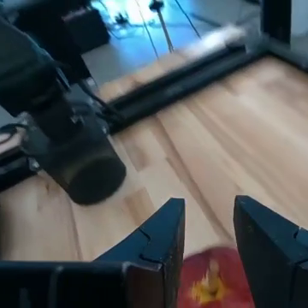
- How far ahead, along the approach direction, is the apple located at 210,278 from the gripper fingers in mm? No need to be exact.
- 37 millimetres along the approach axis.
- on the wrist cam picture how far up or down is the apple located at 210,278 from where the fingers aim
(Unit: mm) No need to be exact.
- Roughly 75 millimetres down.
